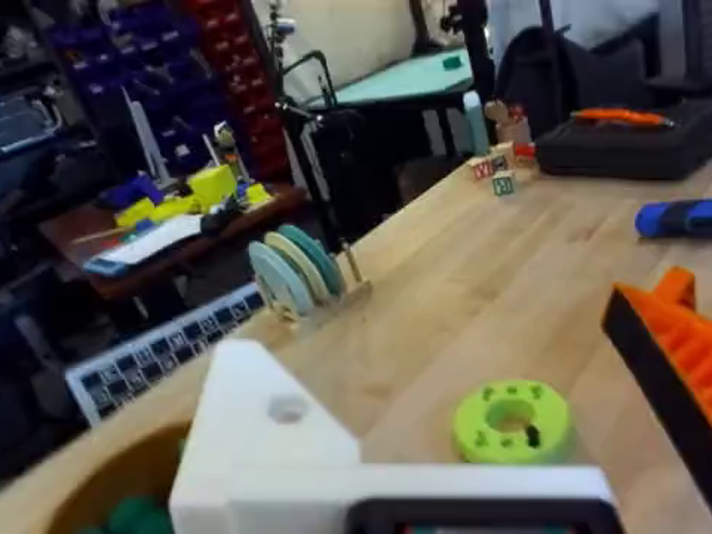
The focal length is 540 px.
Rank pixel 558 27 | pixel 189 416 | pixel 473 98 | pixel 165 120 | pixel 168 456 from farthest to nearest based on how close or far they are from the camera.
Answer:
pixel 165 120 → pixel 558 27 → pixel 473 98 → pixel 189 416 → pixel 168 456

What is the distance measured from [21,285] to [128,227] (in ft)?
4.346

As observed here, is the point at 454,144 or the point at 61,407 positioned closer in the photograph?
the point at 61,407

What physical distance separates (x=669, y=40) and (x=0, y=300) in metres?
3.282

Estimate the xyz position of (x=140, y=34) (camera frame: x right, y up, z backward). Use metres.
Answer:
(-1.197, 1.287, -3.013)

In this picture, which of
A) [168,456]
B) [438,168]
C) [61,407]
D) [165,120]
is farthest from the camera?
[165,120]

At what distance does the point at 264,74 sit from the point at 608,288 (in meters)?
3.024

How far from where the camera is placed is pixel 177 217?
1.707 meters

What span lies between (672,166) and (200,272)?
1.276 meters

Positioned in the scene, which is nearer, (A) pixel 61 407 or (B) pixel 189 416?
(B) pixel 189 416

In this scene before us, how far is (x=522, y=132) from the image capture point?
1012 millimetres

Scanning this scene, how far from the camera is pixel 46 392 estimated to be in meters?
1.634

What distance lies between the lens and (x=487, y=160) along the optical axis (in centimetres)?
96.1

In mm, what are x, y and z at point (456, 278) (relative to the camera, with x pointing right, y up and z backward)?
(126, -14, -678)

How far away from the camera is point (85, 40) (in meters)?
2.935

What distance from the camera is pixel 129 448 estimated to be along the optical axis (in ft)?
1.304

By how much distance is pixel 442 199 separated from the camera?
93.8 centimetres

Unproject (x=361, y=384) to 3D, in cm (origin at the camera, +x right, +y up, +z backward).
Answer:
(0.5, -11.9, -54.4)

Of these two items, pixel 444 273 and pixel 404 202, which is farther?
pixel 404 202

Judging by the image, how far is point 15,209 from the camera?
11.137 feet

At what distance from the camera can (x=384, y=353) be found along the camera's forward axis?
579mm

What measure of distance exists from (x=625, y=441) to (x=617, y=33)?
7.159 ft

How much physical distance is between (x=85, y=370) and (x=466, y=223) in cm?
123.5
